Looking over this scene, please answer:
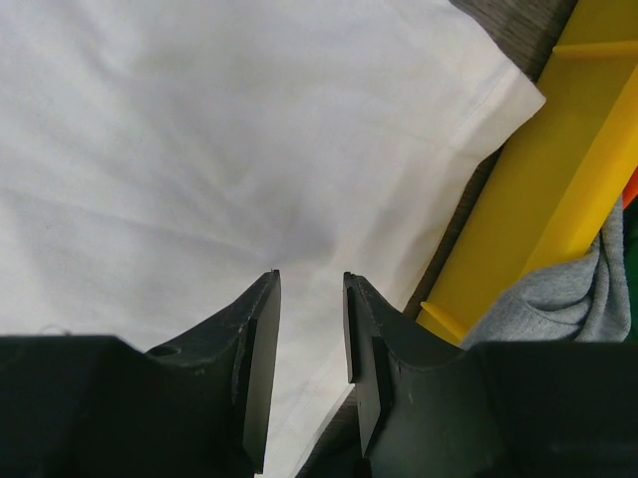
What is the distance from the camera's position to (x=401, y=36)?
15.0 cm

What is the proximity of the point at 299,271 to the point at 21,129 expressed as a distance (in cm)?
10.9

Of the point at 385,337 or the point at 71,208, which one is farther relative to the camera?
the point at 71,208

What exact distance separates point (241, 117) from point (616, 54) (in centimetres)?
13.7

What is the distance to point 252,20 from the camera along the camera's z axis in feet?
0.42

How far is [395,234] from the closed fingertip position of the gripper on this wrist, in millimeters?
54

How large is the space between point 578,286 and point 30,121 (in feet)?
0.60

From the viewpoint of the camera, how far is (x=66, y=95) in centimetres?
11.8

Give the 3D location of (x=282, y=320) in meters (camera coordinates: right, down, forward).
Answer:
(-0.017, 0.037, 0.177)

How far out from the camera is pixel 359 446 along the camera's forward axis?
21.0 centimetres

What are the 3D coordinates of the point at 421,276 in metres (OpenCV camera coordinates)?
(0.051, 0.019, 0.198)

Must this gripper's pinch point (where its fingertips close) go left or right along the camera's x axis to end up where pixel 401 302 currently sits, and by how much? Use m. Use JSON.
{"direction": "right", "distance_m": 0.044}

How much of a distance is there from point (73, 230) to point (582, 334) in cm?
17.4

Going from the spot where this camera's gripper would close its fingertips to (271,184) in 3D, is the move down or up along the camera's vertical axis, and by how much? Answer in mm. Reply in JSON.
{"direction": "up", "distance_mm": 39}

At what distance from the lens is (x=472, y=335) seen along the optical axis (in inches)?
5.16

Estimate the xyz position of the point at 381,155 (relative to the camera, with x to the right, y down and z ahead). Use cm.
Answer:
(2.6, -3.5, 16.5)

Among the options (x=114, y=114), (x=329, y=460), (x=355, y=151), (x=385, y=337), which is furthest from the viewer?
(x=329, y=460)

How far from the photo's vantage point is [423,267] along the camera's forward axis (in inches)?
7.70

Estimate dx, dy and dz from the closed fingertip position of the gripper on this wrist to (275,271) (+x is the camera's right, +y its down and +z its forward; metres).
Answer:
(-0.015, -0.005, 0.003)

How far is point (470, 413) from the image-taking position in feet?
0.13

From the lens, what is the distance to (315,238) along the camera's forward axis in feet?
0.55

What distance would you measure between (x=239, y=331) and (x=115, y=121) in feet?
0.28

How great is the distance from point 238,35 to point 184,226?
70 millimetres

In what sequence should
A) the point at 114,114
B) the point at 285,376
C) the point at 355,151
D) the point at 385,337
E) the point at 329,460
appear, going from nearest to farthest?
the point at 385,337 → the point at 114,114 → the point at 355,151 → the point at 285,376 → the point at 329,460

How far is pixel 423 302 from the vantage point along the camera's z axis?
0.622 feet

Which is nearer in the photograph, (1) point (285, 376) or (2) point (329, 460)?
(1) point (285, 376)

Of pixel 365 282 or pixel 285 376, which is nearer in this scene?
pixel 365 282
